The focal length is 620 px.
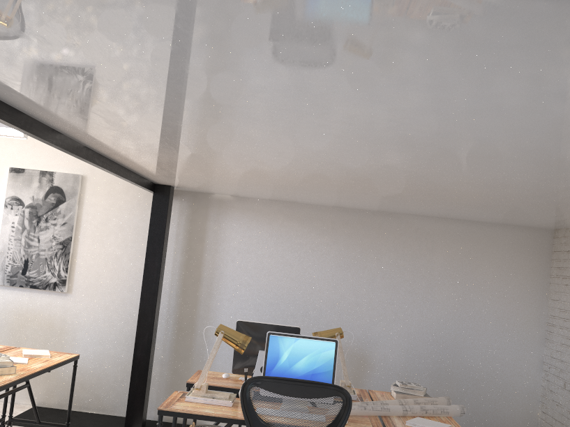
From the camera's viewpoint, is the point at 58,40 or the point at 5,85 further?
the point at 5,85

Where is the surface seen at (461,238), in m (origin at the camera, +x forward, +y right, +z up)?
(6.08, 1.74, -0.24)

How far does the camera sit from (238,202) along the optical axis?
6.18 m

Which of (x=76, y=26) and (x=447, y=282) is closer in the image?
(x=76, y=26)

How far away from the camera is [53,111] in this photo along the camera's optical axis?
9.90ft

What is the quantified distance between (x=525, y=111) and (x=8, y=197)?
215 inches

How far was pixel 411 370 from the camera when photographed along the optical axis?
5.99 meters

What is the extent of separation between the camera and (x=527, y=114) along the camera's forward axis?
2.16 metres

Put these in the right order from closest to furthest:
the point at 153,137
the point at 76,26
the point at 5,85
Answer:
the point at 76,26, the point at 5,85, the point at 153,137

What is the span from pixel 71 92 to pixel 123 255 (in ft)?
12.4

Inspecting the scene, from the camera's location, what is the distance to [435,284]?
6052mm

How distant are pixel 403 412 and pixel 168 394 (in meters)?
2.75

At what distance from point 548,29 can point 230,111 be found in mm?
1439

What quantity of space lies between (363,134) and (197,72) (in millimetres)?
930

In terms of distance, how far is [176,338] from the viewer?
240 inches

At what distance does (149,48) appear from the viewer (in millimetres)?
1897

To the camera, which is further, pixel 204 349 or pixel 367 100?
pixel 204 349

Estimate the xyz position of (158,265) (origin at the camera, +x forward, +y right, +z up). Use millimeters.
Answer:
(5790, -1184, -487)

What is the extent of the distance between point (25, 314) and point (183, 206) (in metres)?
1.90

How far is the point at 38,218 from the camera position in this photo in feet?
20.3

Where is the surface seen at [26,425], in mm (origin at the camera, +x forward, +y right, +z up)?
(5412, -2272, -1870)

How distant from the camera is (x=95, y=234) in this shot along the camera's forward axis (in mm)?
6205

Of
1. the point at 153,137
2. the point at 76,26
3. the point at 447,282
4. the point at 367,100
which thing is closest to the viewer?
the point at 76,26
